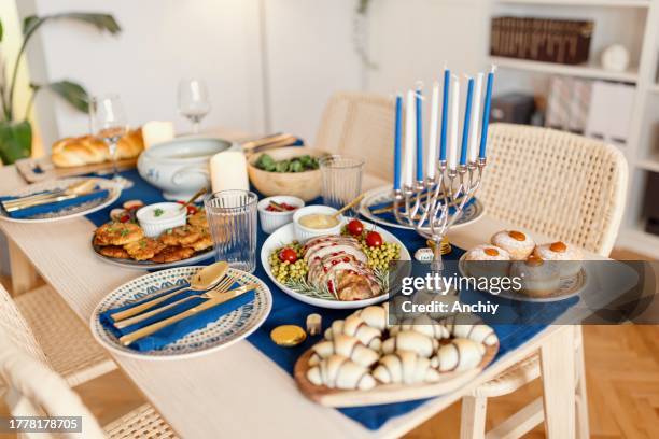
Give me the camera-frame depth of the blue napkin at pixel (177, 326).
1402 millimeters.
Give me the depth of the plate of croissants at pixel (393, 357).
1263 millimeters.
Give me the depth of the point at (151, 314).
1442 millimeters.
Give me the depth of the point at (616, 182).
1809 millimeters.
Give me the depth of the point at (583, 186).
1890 millimeters.
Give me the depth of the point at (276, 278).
1561 millimeters.
